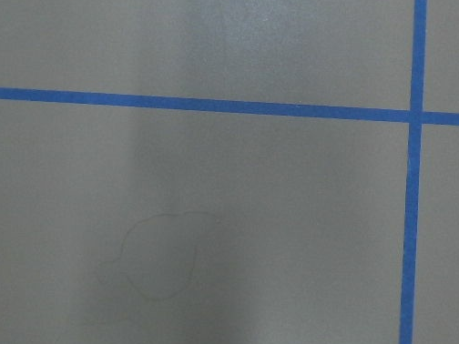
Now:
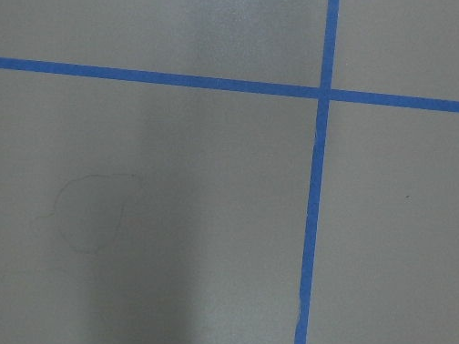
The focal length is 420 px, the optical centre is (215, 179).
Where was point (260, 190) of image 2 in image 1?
[348, 226]
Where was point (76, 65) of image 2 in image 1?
[141, 95]
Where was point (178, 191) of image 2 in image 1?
[257, 229]
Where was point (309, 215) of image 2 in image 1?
[405, 252]
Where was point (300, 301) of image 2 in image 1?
out of view
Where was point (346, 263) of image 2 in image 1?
[450, 306]
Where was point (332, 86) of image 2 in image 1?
[424, 109]
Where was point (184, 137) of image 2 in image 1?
[261, 170]
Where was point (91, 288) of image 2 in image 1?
[164, 339]
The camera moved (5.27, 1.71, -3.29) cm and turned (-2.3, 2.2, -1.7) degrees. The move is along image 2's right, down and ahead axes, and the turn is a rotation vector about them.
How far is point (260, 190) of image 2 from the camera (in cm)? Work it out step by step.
Match in image 1: (348, 226)
Lens distortion: small
Corrected for the turn = (348, 226) rotated by (2.3, -2.2, 1.7) degrees = (329, 212)
Parallax in x = 329 − 260 = 69 px
Pixels from centre = 329 − 215 = 114 px
Depth = (focal length × move right − pixels from centre × move ahead) ÷ parallax = (420 × 5.27 − 114 × (-3.29)) ÷ 69 = (2213.4 − (-375.06)) ÷ 69 = 2588.46 ÷ 69 = 37.5 cm
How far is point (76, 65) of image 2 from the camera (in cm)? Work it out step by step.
Match in image 1: (141, 95)
Lens distortion: small
Corrected for the turn = (141, 95) rotated by (2.3, -2.2, 1.7) degrees = (126, 74)
Parallax in x = 126 − 76 = 50 px
Pixels from centre = 126 − 215 = -89 px
Depth = (focal length × move right − pixels from centre × move ahead) ÷ parallax = (420 × 5.27 − (-89) × (-3.29)) ÷ 50 = (2213.4 − 292.81) ÷ 50 = 1920.59 ÷ 50 = 38.4 cm
